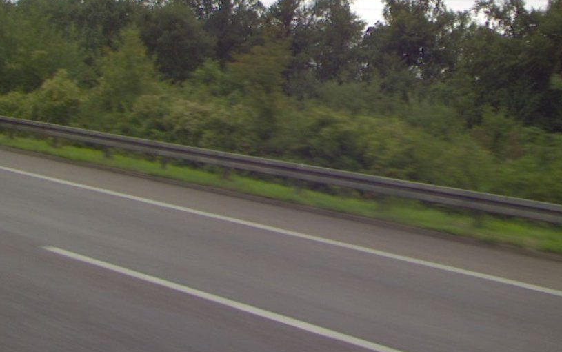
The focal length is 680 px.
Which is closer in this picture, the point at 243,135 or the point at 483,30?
the point at 243,135

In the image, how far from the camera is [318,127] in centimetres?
1886

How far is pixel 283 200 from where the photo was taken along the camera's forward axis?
1396 centimetres

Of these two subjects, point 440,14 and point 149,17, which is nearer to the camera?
point 149,17

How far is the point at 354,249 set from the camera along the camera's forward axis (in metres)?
9.44

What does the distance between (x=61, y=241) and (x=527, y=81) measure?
51.0 metres

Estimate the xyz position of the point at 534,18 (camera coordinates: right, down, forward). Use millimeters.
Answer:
(21563, -12781, 56135)

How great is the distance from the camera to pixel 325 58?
2759 inches

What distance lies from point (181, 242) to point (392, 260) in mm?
2779

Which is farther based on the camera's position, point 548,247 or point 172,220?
point 548,247

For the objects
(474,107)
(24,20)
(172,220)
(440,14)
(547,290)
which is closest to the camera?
(547,290)

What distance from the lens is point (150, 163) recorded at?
1758cm

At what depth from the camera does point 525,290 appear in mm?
7995

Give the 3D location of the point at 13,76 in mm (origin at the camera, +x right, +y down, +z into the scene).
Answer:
(-10980, -3950, 28428)

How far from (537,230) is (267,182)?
21.9ft

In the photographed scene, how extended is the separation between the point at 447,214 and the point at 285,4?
61.7 m

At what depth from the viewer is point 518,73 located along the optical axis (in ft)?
182

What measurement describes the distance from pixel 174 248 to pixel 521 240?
6307 millimetres

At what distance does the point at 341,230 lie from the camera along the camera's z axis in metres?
11.2

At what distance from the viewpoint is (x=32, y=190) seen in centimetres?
1142

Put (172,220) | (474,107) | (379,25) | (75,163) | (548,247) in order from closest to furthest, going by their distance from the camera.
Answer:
(172,220) → (548,247) → (75,163) → (474,107) → (379,25)

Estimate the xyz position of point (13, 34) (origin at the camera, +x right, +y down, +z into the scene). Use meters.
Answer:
(-11.00, -5.62, 28.36)

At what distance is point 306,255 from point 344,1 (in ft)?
215
